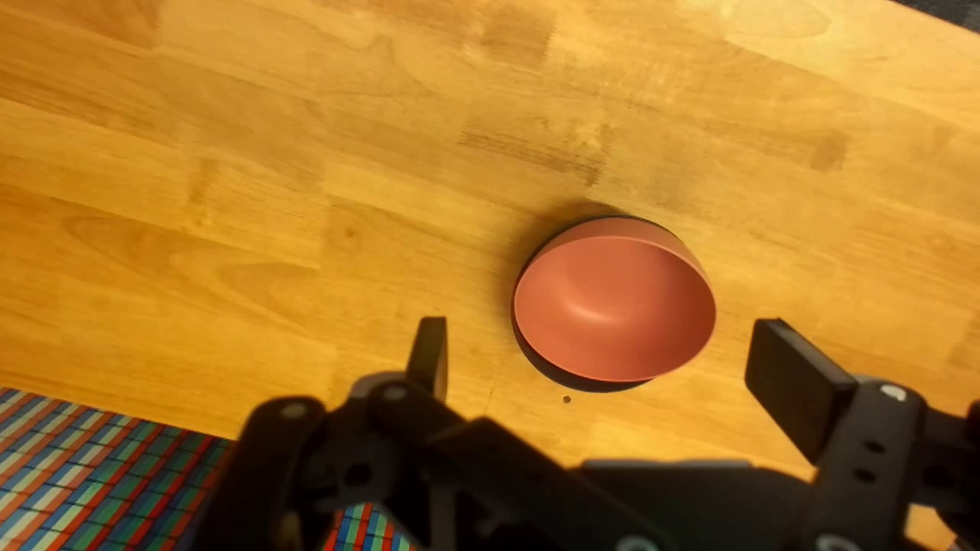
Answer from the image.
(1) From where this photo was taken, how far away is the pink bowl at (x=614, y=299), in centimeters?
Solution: 56.2
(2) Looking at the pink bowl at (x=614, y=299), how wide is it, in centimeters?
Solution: 17.3
